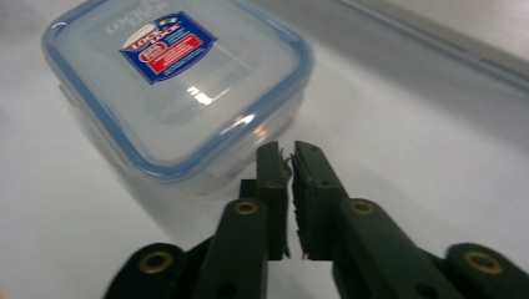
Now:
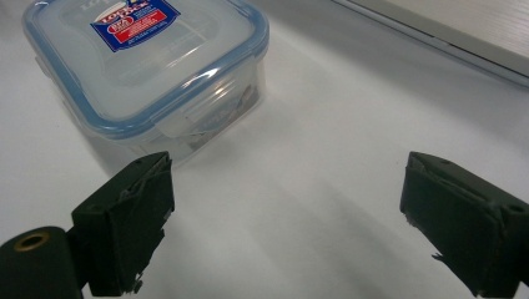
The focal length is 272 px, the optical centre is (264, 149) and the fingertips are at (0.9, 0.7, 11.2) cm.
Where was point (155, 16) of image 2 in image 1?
[190, 42]
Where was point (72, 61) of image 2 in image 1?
[106, 94]
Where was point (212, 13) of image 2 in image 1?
[252, 38]
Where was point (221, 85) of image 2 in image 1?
[268, 119]
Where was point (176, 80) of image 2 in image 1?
[224, 118]
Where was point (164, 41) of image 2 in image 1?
[204, 71]
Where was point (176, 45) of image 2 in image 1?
[218, 76]
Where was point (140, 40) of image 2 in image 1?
[178, 70]
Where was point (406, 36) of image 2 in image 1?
[434, 49]
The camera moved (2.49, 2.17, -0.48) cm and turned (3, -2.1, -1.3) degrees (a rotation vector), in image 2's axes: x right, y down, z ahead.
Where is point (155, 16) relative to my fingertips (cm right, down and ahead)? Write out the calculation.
In image 1: (190, 42)
Lens distortion: small
Corrected for the turn = (190, 42) rotated by (-3, 2.1, 1.3) degrees = (204, 58)
Parallax in x = 204 - 155 = 49 px
Pixels from centre = 204 - 264 = -60 px
Depth = (focal length * move right - pixels from centre * move ahead) / parallax = (272 * 2.49 - (-60) * (-0.48)) / 49 = (677.28 - 28.8) / 49 = 648.48 / 49 = 13.2 cm
Right of the camera = (x - centre x) * depth / focal length = (155 - 264) * 13.2 / 272 = -5.3 cm
Down from the camera = (y - centre y) * depth / focal length = (16 - 149) * 13.2 / 272 = -6.5 cm
Offset = (right, down, depth) - fingertips = (-5.3, -6.5, 13.2) - (0.9, 0.7, 11.2) = (-6.2, -7.2, 2.0) cm
Would the fingertips close on that exact spot? no
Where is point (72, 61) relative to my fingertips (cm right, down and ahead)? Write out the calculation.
In image 1: (106, 94)
Lens distortion: small
Corrected for the turn = (106, 94) rotated by (-3, 2.1, 1.3) degrees = (122, 106)
Parallax in x = 122 - 72 = 50 px
Pixels from centre = 122 - 264 = -142 px
Depth = (focal length * move right - pixels from centre * move ahead) / parallax = (272 * 2.49 - (-142) * (-0.48)) / 50 = (677.28 - 68.16) / 50 = 609.12 / 50 = 12.2 cm
Right of the camera = (x - centre x) * depth / focal length = (72 - 264) * 12.2 / 272 = -8.6 cm
Down from the camera = (y - centre y) * depth / focal length = (61 - 149) * 12.2 / 272 = -3.9 cm
Offset = (right, down, depth) - fingertips = (-8.6, -3.9, 12.2) - (0.9, 0.7, 11.2) = (-9.5, -4.6, 1.0) cm
Would the fingertips close on that exact spot? no
